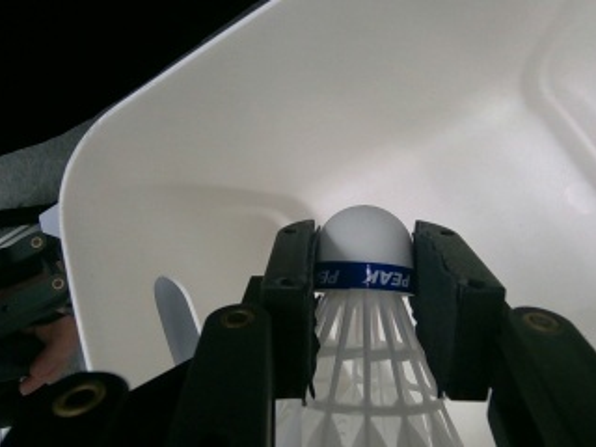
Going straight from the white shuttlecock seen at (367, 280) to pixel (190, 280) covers 130 mm.
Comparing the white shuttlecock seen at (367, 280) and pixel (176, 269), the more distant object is pixel (176, 269).
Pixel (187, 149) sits 179 mm from the camera.
